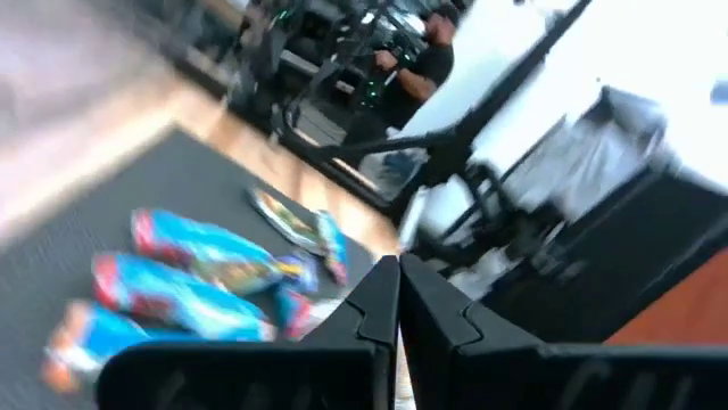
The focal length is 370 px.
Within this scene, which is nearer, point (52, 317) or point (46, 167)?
point (52, 317)

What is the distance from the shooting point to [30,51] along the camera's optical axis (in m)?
0.394

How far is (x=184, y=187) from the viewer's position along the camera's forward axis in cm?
40.3

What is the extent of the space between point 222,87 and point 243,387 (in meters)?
0.736

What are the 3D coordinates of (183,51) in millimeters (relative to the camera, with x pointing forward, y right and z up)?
(683, -342, 293)

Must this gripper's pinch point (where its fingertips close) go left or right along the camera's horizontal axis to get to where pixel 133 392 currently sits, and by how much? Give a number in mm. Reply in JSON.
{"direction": "left", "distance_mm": 33}

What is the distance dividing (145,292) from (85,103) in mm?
279

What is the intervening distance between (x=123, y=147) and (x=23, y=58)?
0.443 feet

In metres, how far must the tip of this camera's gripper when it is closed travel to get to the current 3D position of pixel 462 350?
0.052

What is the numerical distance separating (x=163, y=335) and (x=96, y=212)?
135mm

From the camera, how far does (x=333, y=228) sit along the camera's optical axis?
55.0cm

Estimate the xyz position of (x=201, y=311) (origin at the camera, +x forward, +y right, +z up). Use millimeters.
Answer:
(259, -117, -72)

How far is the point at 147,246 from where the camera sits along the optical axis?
29.1cm

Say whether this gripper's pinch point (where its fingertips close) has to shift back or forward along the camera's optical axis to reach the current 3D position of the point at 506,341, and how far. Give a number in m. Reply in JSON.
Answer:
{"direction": "back", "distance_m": 0.051}

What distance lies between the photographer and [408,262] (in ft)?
0.325

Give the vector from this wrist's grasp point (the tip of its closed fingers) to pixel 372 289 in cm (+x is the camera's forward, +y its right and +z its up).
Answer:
(-2.9, -0.9, 0.1)

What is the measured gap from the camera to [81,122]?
0.367 m

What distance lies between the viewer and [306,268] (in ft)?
1.409

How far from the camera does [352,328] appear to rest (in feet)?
0.209

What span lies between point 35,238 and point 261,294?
17.3 cm

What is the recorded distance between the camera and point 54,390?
0.191 m

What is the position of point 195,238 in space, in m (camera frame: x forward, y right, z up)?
(0.308, -0.144, -0.025)

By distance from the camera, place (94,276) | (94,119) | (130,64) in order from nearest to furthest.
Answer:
(94,276) < (94,119) < (130,64)

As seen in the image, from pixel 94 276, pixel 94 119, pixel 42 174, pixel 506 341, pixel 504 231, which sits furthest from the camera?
pixel 504 231

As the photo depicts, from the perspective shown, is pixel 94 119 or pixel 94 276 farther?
pixel 94 119

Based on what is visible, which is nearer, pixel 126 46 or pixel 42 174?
pixel 42 174

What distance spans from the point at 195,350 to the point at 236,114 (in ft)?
2.309
